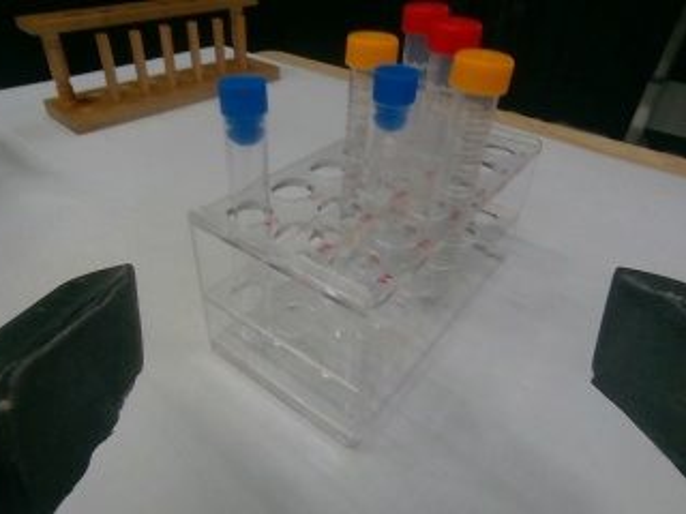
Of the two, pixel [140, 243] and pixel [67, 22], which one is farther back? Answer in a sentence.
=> That would be pixel [67, 22].
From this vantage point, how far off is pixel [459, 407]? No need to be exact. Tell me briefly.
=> Depth: 193 millimeters.
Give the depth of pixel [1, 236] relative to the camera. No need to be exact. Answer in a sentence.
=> That's 270 millimeters.
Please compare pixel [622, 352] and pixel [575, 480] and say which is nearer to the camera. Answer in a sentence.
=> Pixel [622, 352] is closer.
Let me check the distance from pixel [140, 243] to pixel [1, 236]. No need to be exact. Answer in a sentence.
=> I'd say 86 millimeters.
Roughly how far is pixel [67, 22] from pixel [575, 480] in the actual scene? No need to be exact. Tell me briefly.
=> 467 millimeters
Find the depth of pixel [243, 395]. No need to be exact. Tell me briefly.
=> 190 millimeters, roughly.
